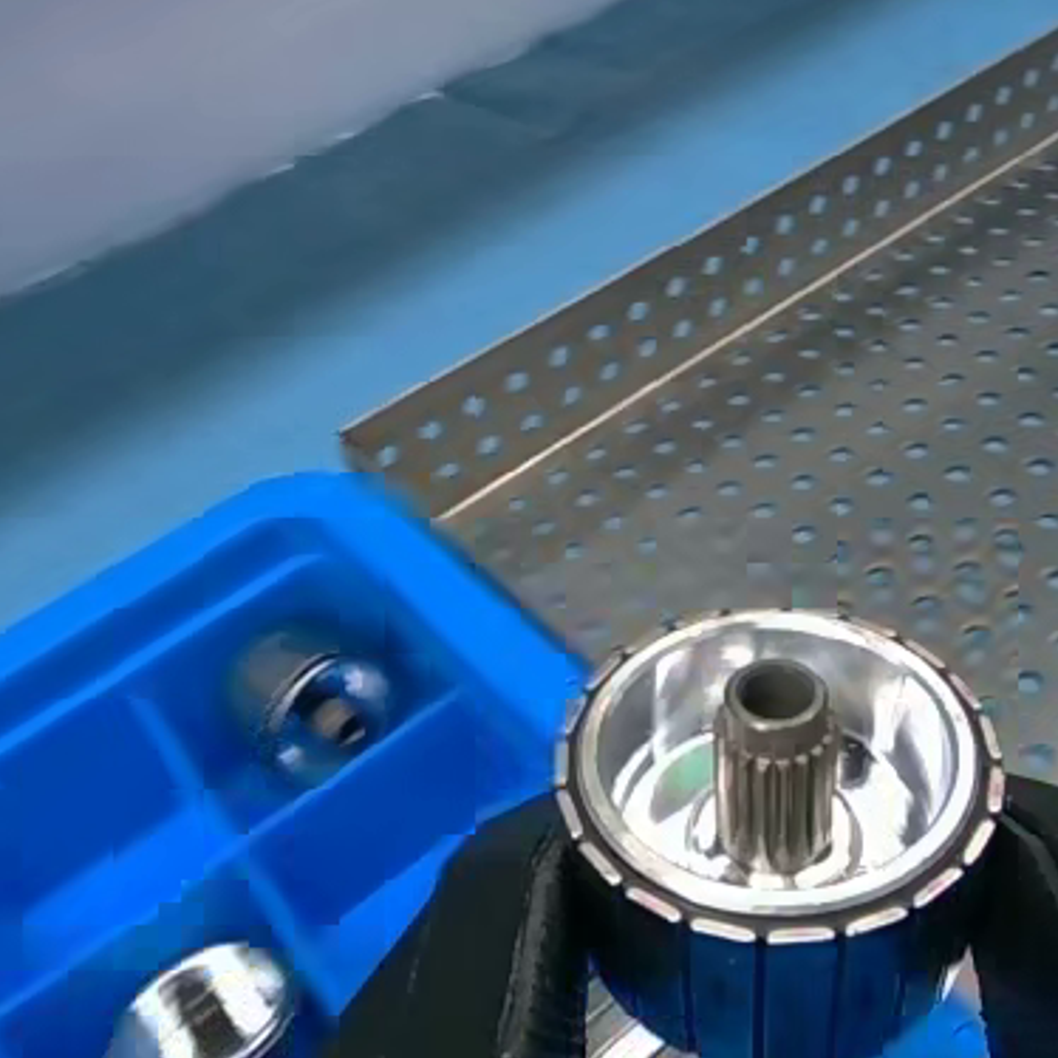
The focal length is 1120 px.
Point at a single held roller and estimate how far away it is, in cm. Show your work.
Pixel: (776, 793)
Edges: (572, 837), (991, 837)
Span in pixels = 991 - 572 = 419 px
Real span ≈ 3.1 cm
Distance = focal length × real span / span in pixels = 1120 × 3.1 / 419 = 8.3 cm
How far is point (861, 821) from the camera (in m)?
0.09
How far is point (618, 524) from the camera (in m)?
0.31
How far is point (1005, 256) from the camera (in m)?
0.36
